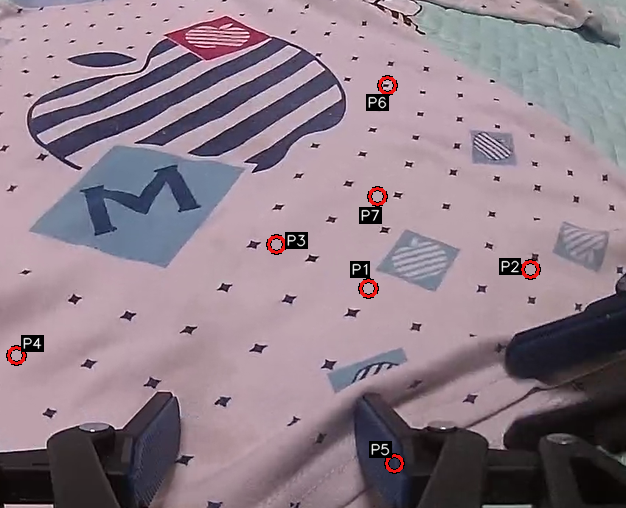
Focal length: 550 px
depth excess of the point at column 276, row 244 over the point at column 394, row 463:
10.6 cm.
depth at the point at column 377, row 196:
23.8 cm.
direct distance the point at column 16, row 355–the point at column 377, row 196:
15.9 cm.
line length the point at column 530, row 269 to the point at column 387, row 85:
14.3 cm.
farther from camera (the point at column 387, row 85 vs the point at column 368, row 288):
The point at column 387, row 85.
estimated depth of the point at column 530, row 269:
21.7 cm.
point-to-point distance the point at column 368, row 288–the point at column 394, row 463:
10.1 cm.
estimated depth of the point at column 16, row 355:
16.5 cm.
